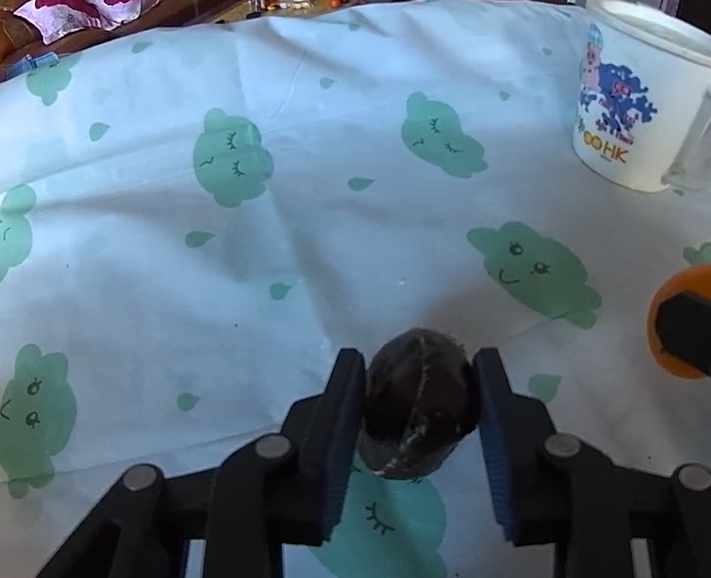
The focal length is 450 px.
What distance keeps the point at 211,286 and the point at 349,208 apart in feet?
0.245

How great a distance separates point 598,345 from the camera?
0.500 ft

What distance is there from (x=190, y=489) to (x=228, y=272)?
4.61 inches

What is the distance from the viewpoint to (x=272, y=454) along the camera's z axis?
0.079 meters

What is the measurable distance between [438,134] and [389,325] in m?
0.143

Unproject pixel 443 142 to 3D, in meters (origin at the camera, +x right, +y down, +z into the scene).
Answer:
(0.051, -0.086, 0.249)

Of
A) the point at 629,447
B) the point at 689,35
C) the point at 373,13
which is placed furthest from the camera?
the point at 373,13

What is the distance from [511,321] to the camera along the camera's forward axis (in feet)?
0.530

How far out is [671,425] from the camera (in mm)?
127

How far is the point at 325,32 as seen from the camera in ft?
0.808

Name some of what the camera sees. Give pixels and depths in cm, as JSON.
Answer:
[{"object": "dark brown fruit", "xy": [419, 403], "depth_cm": 10.5}, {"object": "cloud-print cloth", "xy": [299, 203], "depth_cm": 21.1}]

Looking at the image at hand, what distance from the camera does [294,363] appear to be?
0.155 meters

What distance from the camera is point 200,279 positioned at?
180mm

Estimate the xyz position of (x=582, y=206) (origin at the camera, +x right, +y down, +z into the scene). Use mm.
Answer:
(118, -42, 210)

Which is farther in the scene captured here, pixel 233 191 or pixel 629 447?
pixel 233 191

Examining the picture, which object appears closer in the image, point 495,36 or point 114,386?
point 114,386

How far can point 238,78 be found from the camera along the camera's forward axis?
0.235 metres

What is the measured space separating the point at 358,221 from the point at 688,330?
145 mm
